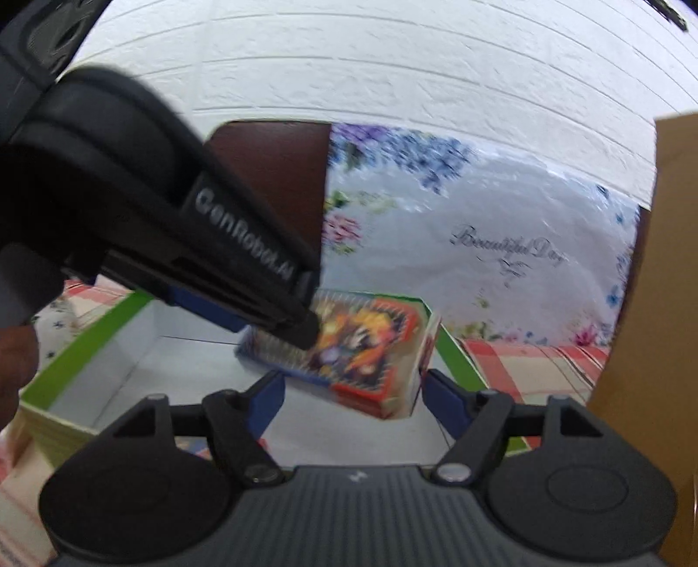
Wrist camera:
As far as I can tell, the spot at pixel <377, 116> is 0.349 meters from the camera.
As far as I can tell, the spot at pixel <434, 447> is 0.204 meters from the camera.
As far as I can tell, the spot at pixel <559, 329> is 0.406 meters from the camera.
